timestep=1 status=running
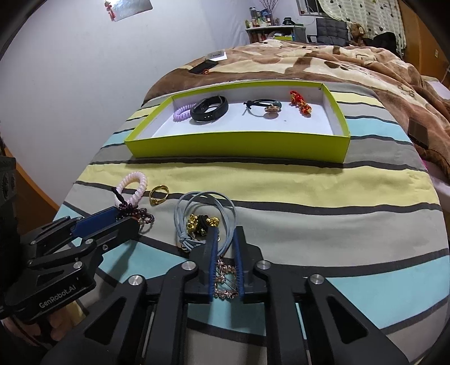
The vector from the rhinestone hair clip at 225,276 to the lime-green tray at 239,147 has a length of 0.118 m.
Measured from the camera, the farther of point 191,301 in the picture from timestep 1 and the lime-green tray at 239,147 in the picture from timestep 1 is the lime-green tray at 239,147 in the picture from timestep 1.
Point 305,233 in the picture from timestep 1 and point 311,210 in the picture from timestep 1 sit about 0.021 m from each other.
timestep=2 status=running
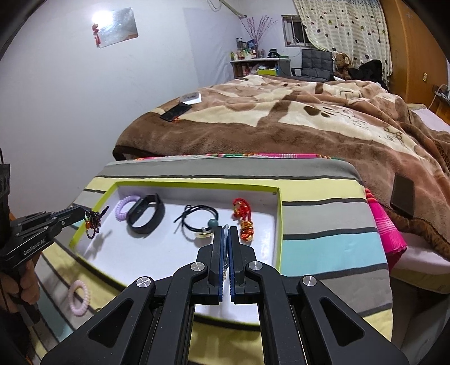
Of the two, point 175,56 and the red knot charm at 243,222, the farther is point 175,56.
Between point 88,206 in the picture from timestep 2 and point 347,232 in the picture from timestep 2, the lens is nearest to point 347,232 in the picture from timestep 2.
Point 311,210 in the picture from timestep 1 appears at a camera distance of 0.123 m.
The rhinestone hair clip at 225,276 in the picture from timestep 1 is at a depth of 0.109 m.
